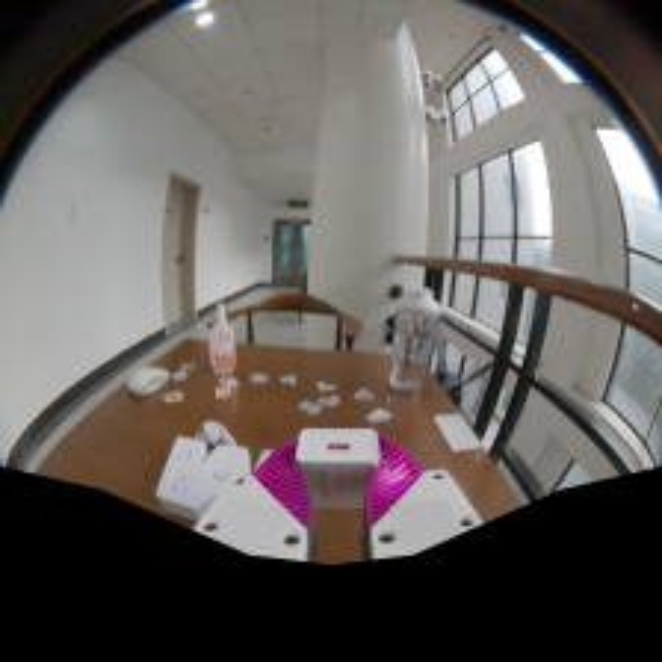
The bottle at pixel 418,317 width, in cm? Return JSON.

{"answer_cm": 7.3}

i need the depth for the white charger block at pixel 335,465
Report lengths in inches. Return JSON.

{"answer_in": 4.3}

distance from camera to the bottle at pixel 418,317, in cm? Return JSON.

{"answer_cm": 44.4}

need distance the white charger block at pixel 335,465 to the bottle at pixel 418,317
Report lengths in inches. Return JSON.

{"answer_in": 14.9}

